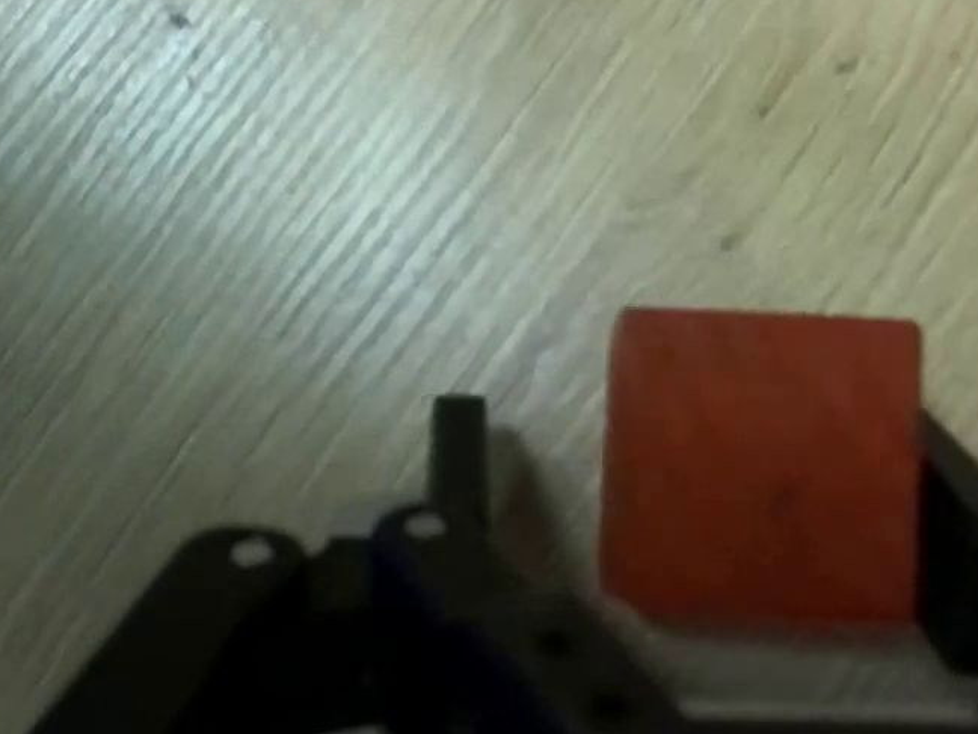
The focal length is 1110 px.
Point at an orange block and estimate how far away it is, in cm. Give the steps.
Location: (764, 402)
Edges: (605, 467), (918, 480)
Span in pixels = √((918 − 605)² + (480 − 467)²) = 313 px
Physical span ≈ 4.0 cm
Depth = focal length × physical span / span in pixels = 1110 × 4.0 / 313 = 14.2 cm
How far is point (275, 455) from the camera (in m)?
0.20
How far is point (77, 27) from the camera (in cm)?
21.2
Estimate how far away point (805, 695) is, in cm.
18.3
